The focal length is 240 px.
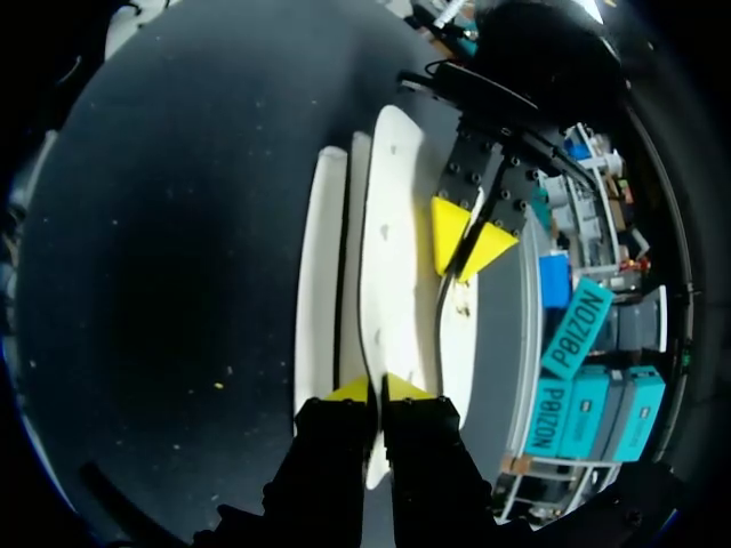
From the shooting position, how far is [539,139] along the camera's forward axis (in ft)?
0.31

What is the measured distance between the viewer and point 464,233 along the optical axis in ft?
0.41

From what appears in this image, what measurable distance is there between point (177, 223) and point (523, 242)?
0.95m

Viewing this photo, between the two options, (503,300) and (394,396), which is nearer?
(394,396)

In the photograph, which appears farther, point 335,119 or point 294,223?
point 335,119

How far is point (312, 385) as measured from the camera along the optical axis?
0.12m

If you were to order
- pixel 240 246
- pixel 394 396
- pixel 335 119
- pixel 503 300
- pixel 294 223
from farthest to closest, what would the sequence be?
1. pixel 503 300
2. pixel 335 119
3. pixel 294 223
4. pixel 240 246
5. pixel 394 396

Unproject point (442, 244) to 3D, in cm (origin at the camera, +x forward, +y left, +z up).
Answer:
(12.3, -3.4, 2.0)

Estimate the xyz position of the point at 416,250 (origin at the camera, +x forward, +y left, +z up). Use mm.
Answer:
(128, -20, 18)

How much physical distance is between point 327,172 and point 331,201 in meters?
0.02

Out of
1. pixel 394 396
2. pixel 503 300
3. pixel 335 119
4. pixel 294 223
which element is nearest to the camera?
pixel 394 396

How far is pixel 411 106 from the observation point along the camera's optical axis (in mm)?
227

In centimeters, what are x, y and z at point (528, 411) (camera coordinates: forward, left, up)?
(70.4, -57.7, -49.0)

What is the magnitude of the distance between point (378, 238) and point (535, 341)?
2.863 feet

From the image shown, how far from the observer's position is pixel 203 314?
0.299 ft

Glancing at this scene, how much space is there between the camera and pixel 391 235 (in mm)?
112

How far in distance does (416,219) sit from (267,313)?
0.09 meters

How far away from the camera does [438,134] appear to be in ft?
0.85

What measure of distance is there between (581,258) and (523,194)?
2.85 m

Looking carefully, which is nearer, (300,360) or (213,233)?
(213,233)

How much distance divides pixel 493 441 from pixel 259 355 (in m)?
0.45

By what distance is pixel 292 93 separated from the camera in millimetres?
125

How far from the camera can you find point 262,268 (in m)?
0.11
